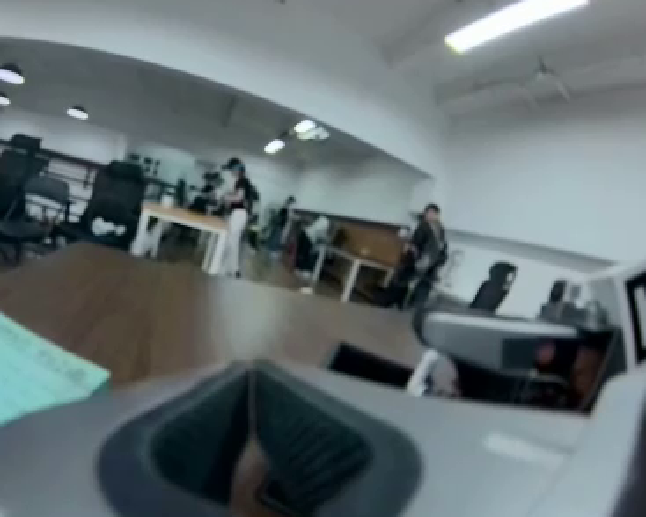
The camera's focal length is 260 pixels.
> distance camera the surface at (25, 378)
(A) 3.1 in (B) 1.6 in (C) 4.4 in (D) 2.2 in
C
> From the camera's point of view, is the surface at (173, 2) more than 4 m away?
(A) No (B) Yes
A
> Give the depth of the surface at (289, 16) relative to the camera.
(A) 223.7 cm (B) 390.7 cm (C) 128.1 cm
A
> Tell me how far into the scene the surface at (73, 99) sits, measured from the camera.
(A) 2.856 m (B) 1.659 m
A
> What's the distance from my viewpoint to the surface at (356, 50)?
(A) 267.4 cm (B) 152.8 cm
A
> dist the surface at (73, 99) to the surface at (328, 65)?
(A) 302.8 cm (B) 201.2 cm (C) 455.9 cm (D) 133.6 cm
C
